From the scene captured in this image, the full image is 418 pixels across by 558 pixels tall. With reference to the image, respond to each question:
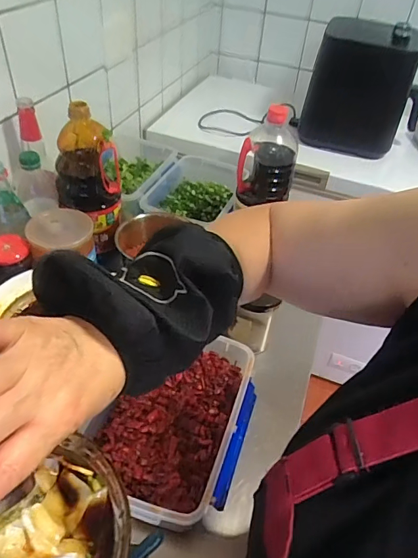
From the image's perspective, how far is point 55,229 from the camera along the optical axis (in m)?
0.73

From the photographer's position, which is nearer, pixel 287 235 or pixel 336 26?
pixel 287 235

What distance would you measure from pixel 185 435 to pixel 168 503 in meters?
0.09

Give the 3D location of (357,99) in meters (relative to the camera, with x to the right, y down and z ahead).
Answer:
(0.401, -0.486, 1.161)

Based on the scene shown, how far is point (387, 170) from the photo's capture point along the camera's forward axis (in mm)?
1263

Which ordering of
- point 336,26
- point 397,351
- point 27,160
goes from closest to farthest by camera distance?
1. point 397,351
2. point 27,160
3. point 336,26

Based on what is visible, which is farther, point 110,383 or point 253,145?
point 253,145

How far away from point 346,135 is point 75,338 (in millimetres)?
1192

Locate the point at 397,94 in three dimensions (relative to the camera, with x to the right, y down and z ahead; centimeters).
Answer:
(52.6, -51.5, 119.9)

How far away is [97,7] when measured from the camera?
0.92 m

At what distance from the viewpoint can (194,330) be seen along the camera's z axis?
0.929ft

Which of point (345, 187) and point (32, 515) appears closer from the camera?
point (32, 515)

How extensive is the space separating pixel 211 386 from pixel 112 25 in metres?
0.87

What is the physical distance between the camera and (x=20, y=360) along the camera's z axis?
0.718 feet

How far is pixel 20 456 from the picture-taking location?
0.20m

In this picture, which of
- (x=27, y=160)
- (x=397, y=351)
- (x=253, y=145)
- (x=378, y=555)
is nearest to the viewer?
(x=378, y=555)

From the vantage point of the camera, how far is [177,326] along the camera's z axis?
0.908 feet

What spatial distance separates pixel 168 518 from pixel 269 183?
1.912 feet

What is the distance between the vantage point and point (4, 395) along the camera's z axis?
0.21 meters

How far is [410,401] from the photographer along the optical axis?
22.3cm

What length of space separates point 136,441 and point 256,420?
0.18 metres

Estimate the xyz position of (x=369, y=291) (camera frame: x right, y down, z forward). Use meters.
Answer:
(0.115, 0.009, 0.308)

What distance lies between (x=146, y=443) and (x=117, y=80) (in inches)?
37.14
